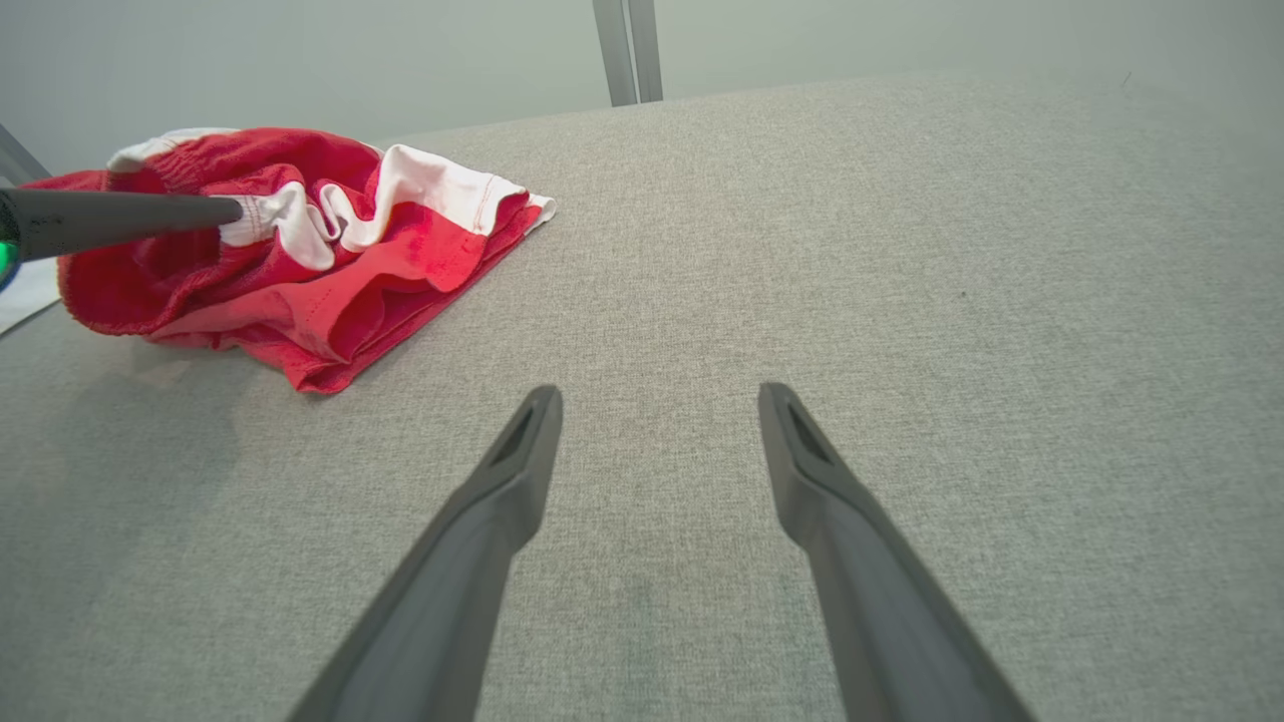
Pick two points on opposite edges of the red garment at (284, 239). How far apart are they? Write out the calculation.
Actual size ≈ 12.2 cm
Endpoints: (264, 361), (303, 130)
Size in the image = √((303 − 264)² + (361 − 130)²) = 234 px
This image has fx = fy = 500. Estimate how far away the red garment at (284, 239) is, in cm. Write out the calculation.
Depth = focal length × actual size / size in the image = 500 × 12.2 / 234 = 26.1 cm
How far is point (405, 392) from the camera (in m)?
0.223
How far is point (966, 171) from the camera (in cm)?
27.9
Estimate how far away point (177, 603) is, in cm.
18.4
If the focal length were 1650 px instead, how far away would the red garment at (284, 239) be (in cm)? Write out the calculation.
Depth = focal length × actual size / size in the image = 1650 × 12.2 / 234 = 86.0 cm
